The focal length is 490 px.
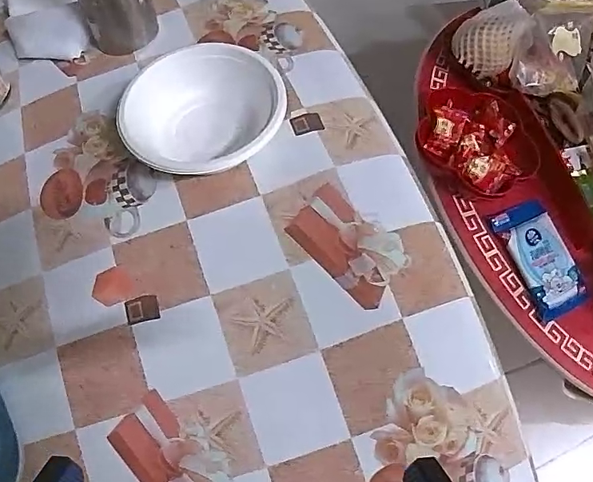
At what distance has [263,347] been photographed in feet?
1.10

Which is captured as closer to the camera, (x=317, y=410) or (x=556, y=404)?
(x=317, y=410)

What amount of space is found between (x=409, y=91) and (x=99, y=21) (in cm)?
86.9

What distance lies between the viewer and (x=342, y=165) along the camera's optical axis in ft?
1.28

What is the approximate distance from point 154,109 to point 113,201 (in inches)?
3.29

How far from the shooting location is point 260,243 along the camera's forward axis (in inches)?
14.52

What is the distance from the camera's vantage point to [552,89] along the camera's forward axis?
60.3 cm

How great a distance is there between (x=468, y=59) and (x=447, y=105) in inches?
3.53

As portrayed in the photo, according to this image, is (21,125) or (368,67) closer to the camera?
(21,125)

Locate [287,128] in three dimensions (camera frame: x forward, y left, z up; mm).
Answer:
(405, 6, 94)

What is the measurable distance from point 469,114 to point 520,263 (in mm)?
219

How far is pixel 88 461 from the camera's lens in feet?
0.98

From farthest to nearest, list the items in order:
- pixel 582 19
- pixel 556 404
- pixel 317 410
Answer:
pixel 556 404, pixel 582 19, pixel 317 410

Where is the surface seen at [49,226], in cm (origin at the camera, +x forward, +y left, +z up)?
(37.2, 20.2, 1.8)

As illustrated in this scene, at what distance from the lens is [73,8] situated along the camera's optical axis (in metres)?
0.43

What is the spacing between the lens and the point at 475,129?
610 mm

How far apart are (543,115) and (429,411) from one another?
0.51 metres

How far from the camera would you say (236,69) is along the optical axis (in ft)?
1.30

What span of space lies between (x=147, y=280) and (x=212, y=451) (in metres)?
0.14

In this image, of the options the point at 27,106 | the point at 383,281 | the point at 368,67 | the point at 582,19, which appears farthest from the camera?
the point at 368,67

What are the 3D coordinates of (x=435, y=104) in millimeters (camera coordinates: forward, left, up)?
(633, -187, 188)

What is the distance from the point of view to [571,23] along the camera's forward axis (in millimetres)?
570

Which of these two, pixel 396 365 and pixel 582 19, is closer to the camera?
pixel 396 365
